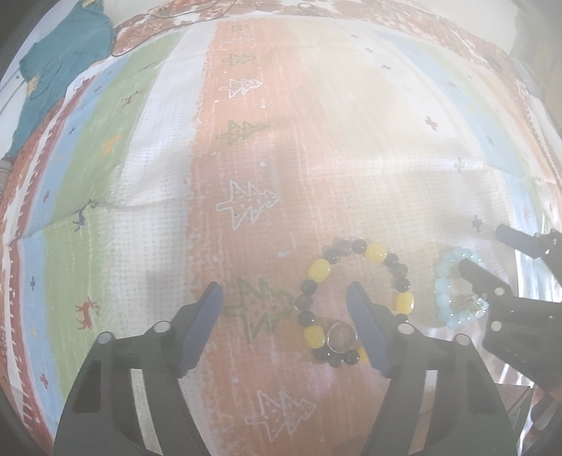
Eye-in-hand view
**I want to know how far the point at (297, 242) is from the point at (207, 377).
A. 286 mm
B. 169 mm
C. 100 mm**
C. 100 mm

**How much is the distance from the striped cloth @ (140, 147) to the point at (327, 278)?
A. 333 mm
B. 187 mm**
B. 187 mm

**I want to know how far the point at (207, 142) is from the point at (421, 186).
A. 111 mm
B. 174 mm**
B. 174 mm

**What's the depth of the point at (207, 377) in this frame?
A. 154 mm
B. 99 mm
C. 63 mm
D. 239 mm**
B. 99 mm

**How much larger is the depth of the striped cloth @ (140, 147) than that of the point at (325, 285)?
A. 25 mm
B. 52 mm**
A. 25 mm

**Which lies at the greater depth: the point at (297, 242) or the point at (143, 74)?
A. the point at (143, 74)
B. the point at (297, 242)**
A. the point at (143, 74)

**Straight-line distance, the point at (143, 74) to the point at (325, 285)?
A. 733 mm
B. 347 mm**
B. 347 mm

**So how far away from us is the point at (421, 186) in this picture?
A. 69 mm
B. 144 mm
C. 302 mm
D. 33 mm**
B. 144 mm

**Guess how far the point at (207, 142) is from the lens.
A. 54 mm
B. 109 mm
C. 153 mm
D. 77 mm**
C. 153 mm

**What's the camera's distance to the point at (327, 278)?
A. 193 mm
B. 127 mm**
B. 127 mm

